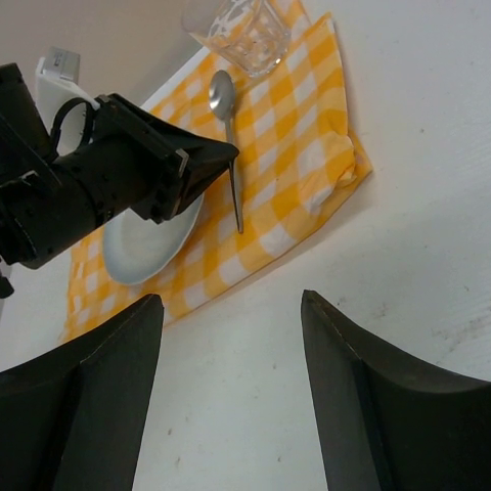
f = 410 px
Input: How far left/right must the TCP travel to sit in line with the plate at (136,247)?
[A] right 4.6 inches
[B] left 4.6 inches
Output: B
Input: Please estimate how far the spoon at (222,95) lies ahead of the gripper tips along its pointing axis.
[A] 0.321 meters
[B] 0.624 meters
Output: A
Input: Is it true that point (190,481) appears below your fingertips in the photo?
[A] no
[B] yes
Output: B
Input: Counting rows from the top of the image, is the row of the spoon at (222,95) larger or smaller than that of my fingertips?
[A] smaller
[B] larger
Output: A
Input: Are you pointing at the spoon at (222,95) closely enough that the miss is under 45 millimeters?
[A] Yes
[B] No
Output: B
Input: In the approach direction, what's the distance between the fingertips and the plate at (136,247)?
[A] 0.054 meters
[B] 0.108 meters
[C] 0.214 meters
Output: C
